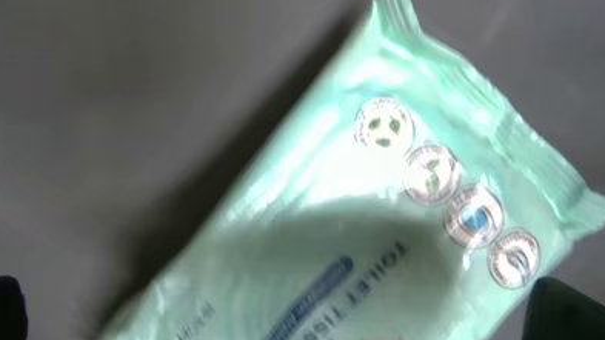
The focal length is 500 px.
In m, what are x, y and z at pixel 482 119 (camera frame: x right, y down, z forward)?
(0.047, -0.013, 0.134)

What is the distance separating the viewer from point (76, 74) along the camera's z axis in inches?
5.07

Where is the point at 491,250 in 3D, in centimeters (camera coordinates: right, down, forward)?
(4.7, 2.0, 13.1)

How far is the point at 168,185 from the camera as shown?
0.445 ft

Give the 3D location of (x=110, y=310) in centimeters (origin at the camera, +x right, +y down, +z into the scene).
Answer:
(-5.3, 3.9, 13.7)

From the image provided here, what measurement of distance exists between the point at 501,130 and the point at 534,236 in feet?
0.093

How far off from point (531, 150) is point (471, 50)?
32 mm

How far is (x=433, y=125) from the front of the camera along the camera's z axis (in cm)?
12.7

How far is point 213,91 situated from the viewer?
13.4 centimetres

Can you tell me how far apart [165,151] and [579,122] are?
117mm

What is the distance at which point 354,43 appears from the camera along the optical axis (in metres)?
0.123

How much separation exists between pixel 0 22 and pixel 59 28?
15 mm

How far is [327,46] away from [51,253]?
0.094 metres

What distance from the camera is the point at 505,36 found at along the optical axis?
14.2cm

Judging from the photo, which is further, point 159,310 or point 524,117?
point 524,117

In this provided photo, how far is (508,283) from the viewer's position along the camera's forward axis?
0.132m

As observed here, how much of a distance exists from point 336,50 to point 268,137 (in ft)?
0.100

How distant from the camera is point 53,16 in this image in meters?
0.125

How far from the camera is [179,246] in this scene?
0.451 ft
